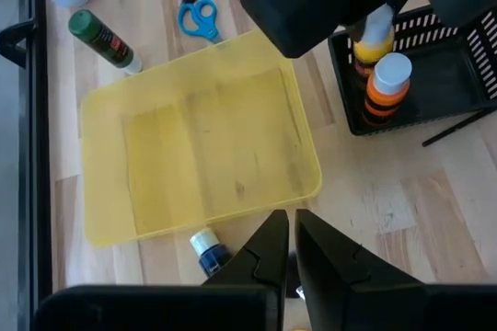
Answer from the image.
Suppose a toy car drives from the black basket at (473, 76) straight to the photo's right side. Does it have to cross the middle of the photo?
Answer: No
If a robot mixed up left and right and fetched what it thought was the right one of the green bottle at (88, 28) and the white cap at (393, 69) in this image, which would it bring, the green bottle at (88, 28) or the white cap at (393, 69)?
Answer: The green bottle
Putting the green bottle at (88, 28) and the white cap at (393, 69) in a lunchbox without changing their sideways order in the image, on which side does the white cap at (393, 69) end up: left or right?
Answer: Right
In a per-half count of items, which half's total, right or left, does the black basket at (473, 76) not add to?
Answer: Left
